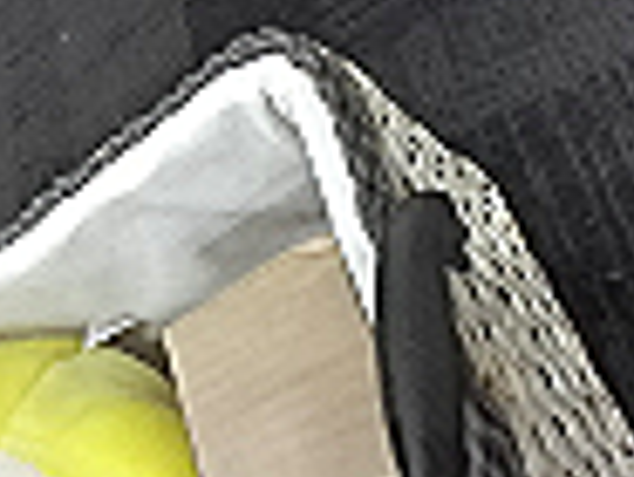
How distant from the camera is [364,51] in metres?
0.382

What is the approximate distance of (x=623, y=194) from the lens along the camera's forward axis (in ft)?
0.971

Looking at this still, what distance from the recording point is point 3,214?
0.598 m

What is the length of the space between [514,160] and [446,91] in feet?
0.193

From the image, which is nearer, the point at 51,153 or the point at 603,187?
the point at 603,187

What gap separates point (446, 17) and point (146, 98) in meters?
0.262

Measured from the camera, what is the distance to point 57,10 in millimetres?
571

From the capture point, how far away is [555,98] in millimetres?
316

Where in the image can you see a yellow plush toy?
[10, 419]

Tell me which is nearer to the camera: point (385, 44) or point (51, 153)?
point (385, 44)

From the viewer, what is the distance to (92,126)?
0.531 m

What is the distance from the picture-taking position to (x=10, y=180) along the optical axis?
1.961ft

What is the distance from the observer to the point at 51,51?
573mm

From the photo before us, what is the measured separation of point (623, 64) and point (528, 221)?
0.301 feet

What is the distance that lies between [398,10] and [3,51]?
18.05 inches

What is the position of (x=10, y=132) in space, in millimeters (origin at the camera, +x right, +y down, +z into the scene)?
(-312, -108, 603)

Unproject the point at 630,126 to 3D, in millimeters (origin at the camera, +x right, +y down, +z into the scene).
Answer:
(157, -56, 296)
